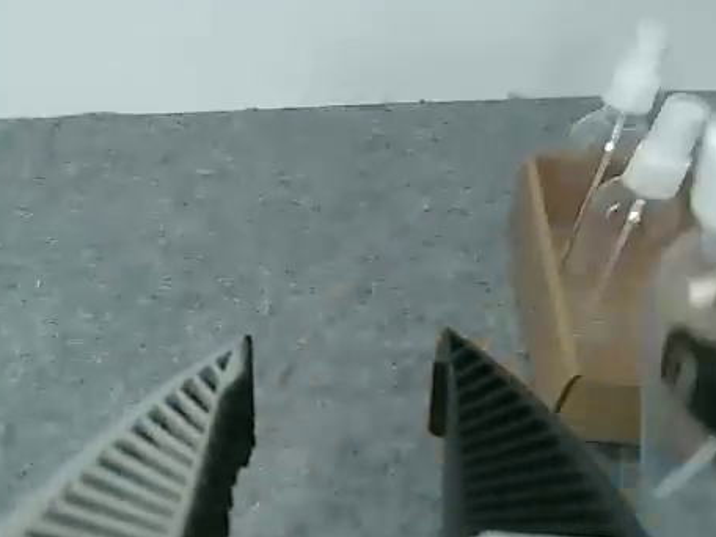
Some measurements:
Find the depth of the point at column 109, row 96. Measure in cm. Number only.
51.2
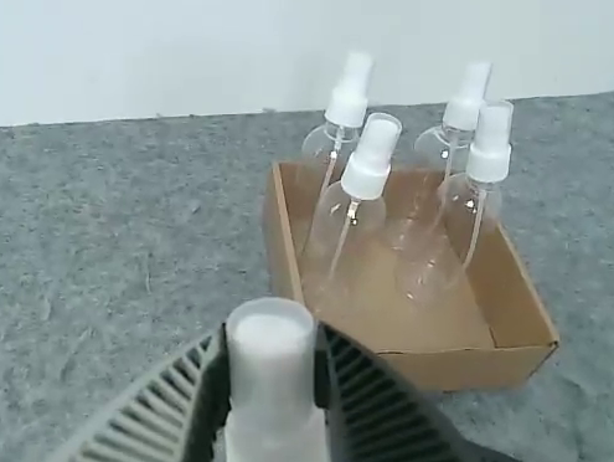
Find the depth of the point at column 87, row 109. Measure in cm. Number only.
46.5
